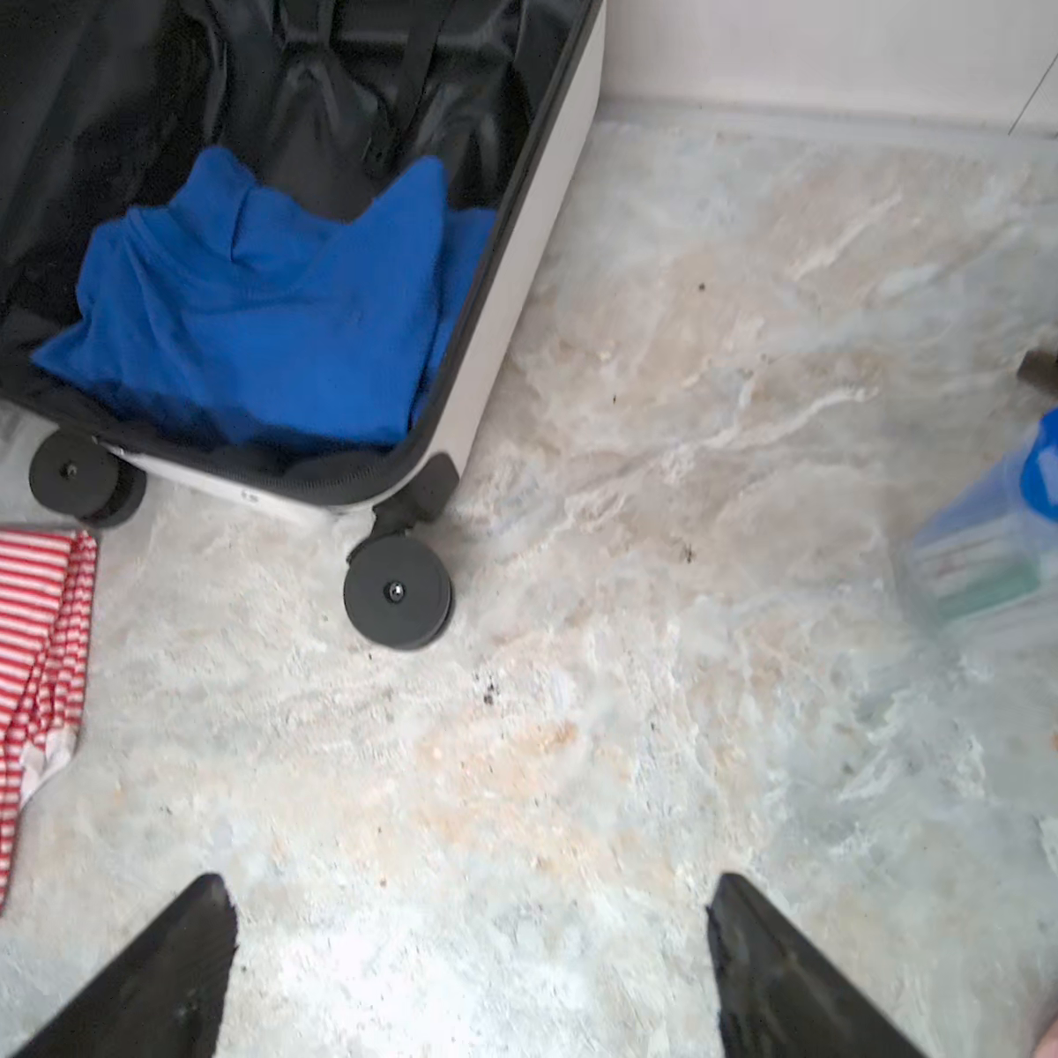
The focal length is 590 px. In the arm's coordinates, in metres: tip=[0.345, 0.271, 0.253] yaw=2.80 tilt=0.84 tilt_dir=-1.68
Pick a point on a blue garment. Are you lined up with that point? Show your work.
Blue garment: at (263, 320)
Where the gripper would land if it went straight down: (565, 829)
Error right in the picture ≈ -0.162 m
Error up in the picture ≈ 0.278 m
Picture right, in the arm's axes = (cos(yaw), sin(yaw)) = (cos(2.80), sin(2.80)) = (-0.942, 0.335)
Picture up, in the arm's axes = (-sin(yaw), cos(yaw)) = (-0.335, -0.942)
Move = error right * picture right + error up * picture up = -0.162 * (-0.942, 0.335) + 0.278 * (-0.335, -0.942) = (0.059, -0.316) m
Goal = tip + move = (0.345, 0.271) + (0.059, -0.316) = (0.404, -0.045) m
Distance to move = sqrt(0.059^2 + (-0.316)^2) = 0.321 m
Lined up (within 0.02 m)? 0.321 >= 0.02, so no
